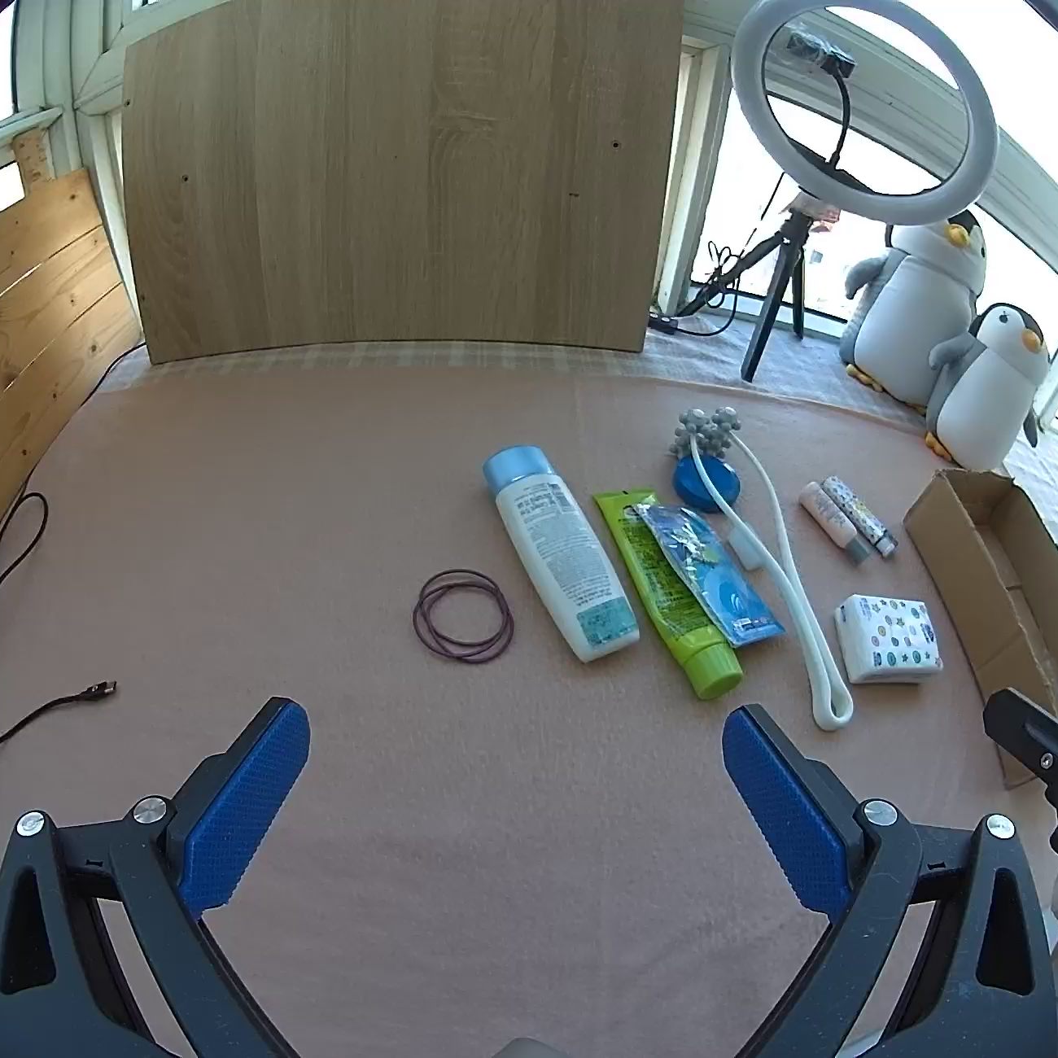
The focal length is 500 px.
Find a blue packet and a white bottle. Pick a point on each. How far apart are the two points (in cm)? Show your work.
Blue packet: pixel (692, 548), depth ≈ 28.9 cm
White bottle: pixel (570, 570), depth ≈ 26.9 cm
Gap in the image plane ≈ 7.8 cm
Depth gap = 28.9 - 26.9 = 2.0 cm
Total distance = √(gap in the image plane² + depth gap²) = √(7.8² + 2.0²) = 8.1 cm
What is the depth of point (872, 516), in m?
0.331
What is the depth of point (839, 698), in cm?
24.0
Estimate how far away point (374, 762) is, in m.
0.224
